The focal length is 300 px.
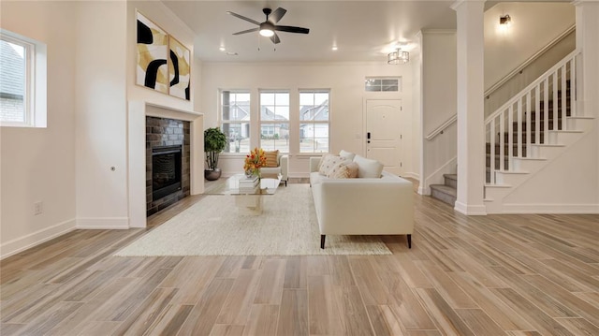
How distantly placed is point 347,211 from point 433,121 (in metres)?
3.81

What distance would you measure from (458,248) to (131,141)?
3595 mm

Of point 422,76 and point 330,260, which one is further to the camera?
point 422,76

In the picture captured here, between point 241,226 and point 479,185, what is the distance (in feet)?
10.5

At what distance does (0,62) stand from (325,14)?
13.3 feet

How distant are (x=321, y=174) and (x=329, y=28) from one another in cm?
271

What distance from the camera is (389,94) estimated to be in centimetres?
780

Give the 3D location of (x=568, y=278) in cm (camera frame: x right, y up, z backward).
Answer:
(191, -78, -211)

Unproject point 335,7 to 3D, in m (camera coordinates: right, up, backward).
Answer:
(0.55, 2.46, -4.54)

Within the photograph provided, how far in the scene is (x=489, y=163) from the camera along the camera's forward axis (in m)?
4.84

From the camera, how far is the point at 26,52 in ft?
9.35

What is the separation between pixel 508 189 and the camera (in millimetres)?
4086

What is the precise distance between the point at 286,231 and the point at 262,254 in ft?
2.14

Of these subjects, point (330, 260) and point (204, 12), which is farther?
point (204, 12)

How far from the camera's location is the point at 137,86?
361cm

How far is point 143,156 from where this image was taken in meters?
3.42

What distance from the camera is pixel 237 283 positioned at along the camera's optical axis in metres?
2.07

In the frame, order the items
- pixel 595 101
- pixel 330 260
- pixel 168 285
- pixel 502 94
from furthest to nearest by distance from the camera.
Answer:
pixel 502 94 > pixel 595 101 > pixel 330 260 > pixel 168 285

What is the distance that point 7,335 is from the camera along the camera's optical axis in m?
1.49

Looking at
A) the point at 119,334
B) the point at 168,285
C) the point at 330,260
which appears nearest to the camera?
the point at 119,334

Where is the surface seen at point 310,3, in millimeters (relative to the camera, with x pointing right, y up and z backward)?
(160, 2454, -4426)

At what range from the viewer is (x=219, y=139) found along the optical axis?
7348mm

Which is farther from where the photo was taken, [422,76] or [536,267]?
[422,76]
